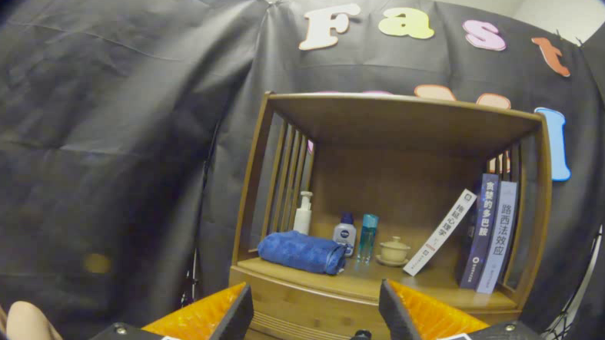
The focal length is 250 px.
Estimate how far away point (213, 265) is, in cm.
79.5
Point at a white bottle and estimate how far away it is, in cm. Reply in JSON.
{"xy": [301, 221], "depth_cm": 66.8}
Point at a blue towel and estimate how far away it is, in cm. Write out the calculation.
Position in the image: (311, 254)
Opposite edges: (261, 241), (344, 261)
Span in pixels = √((344 − 261)² + (261 − 241)²) = 85 px
Real span ≈ 17.1 cm
Depth = focal length × real span ÷ span in pixels = 250 × 17.1 ÷ 85 = 50.3 cm
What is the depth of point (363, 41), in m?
0.873
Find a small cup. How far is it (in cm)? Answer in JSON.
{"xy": [393, 248], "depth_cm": 57.9}
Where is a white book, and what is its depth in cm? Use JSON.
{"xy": [458, 212], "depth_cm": 48.2}
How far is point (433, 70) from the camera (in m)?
0.760
